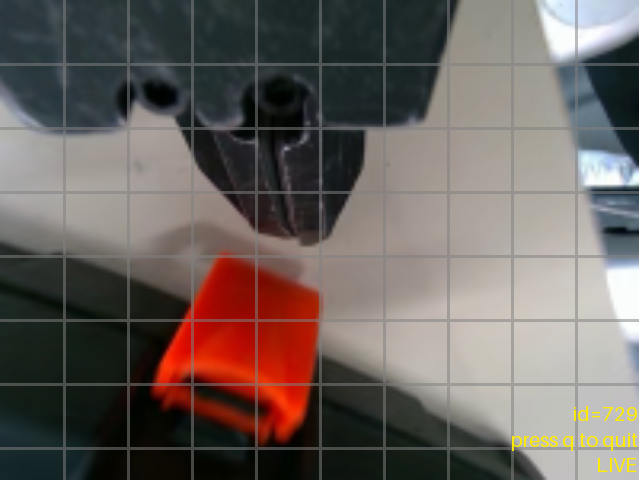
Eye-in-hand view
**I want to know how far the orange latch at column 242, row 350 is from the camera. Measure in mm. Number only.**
73

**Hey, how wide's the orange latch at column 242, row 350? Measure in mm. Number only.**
27

